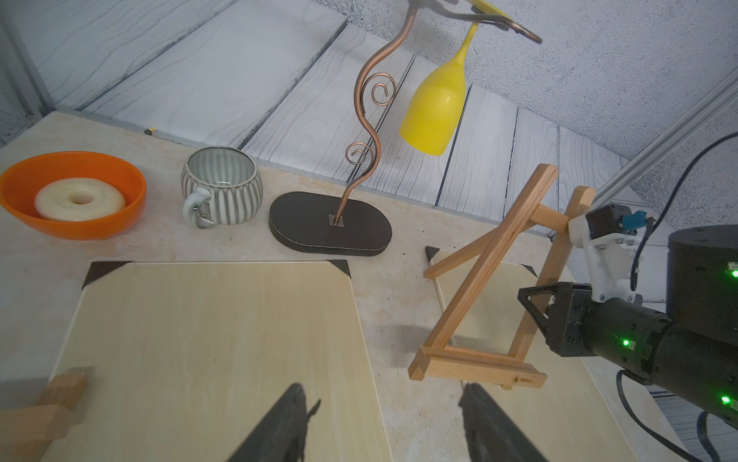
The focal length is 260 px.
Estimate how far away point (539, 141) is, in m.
0.58
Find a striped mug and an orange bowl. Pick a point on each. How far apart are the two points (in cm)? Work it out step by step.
Striped mug: at (234, 195), depth ~ 34.2 cm
Orange bowl: at (101, 226), depth ~ 27.7 cm
Offset in the image plane ~ 11.6 cm
Depth offset = 34.2 - 27.7 = 6.5 cm
Distance = sqrt(offset in the image plane**2 + depth offset**2) = sqrt(11.6**2 + 6.5**2) = 13.3 cm
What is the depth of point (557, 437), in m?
0.38
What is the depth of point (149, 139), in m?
0.42
